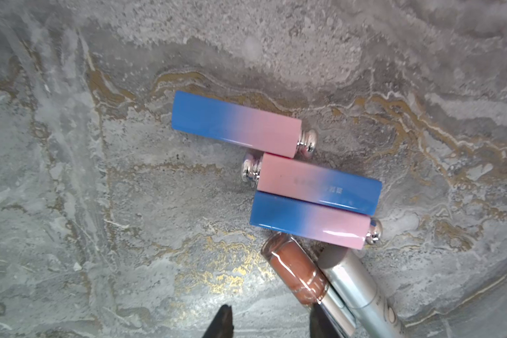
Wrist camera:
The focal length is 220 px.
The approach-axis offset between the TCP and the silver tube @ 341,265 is 0.038 metres.
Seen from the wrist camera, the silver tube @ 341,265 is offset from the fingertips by 0.040 metres to the right.
